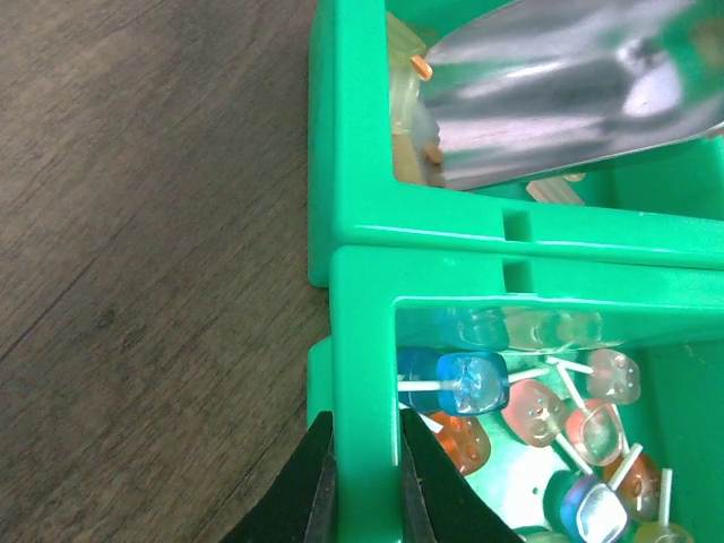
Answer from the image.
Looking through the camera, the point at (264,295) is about 146 mm away.
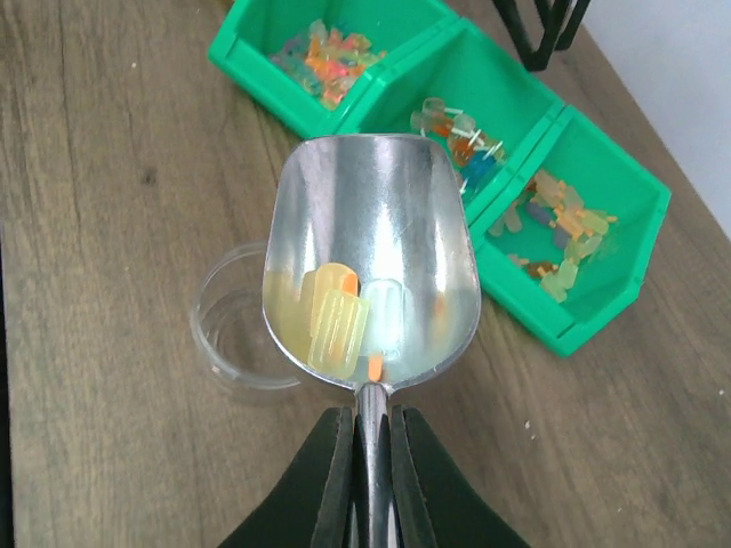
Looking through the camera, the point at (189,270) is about 297 mm away.
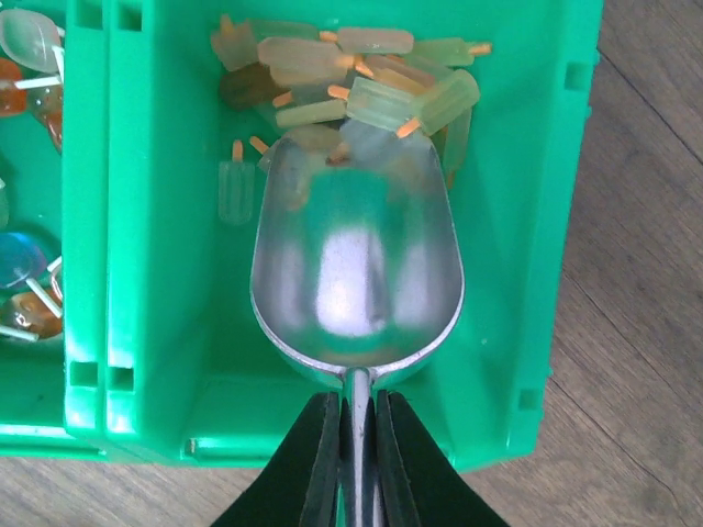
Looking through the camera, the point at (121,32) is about 100 mm away.
